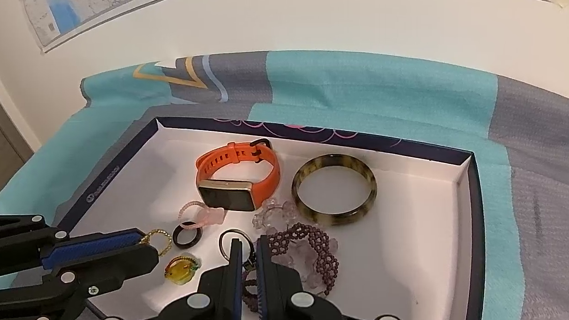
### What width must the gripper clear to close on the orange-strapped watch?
6.1 cm

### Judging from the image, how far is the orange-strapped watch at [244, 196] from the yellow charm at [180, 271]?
6.7 cm

